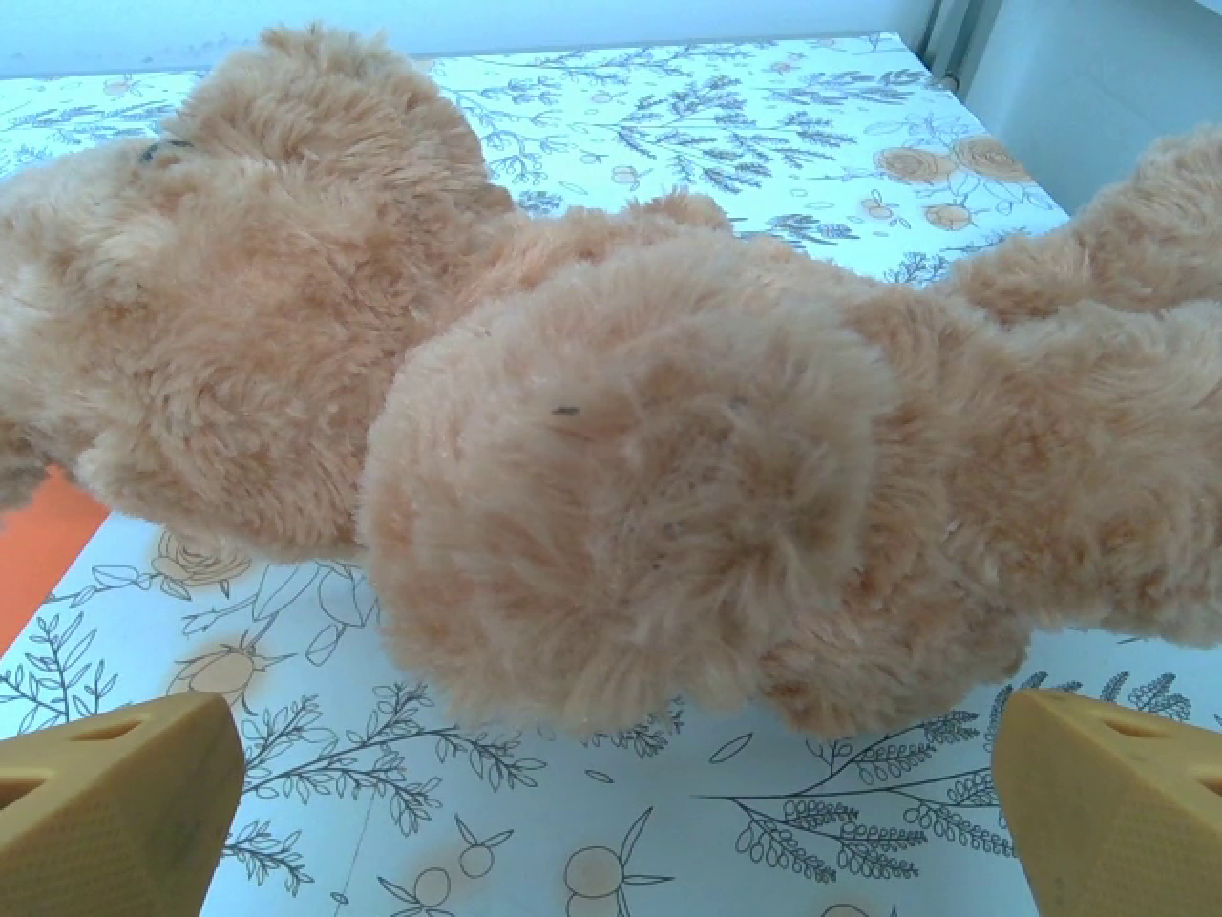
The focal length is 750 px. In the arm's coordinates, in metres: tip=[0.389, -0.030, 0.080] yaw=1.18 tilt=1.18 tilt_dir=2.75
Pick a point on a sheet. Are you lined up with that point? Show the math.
Sheet: at (384, 810)
Where the gripper would land if lowered vertically: (616, 864)
Error right in the image ~ -0.046 m
Error up in the image ~ 0.009 m
Image right, in the arm's axes = (cos(yaw), sin(yaw)) = (cos(1.18), sin(1.18)) = (0.381, 0.925)
Image up, in the arm's axes = (-sin(yaw), cos(yaw)) = (-0.925, 0.381)
Move = error right * image right + error up * image up = -0.046 * (0.381, 0.925) + 0.009 * (-0.925, 0.381) = (-0.026, -0.039) m
New position = tip + move = (0.389, -0.030) + (-0.026, -0.039) = (0.363, -0.069) m
Length of the move = sqrt((-0.026)**2 + (-0.039)**2) = 0.047 m
Lined up (within 0.02 m)? 0.047 >= 0.02, so no
